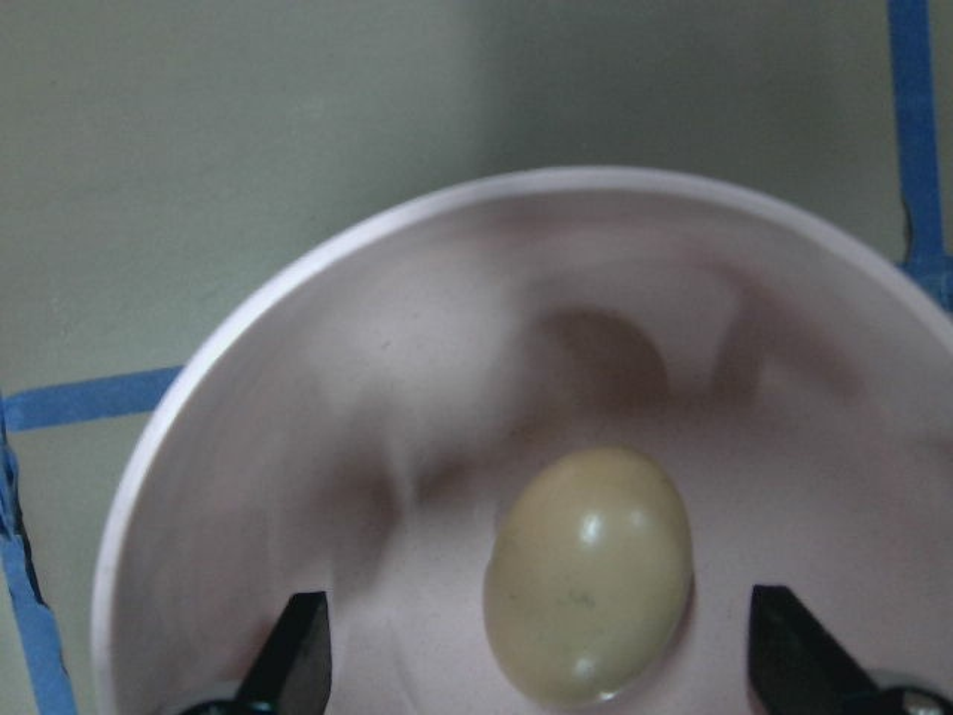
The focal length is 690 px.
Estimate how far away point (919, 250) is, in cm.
17.1
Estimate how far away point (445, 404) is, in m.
0.16
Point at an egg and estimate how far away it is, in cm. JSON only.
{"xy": [587, 584], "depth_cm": 13.6}
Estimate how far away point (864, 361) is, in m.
0.12
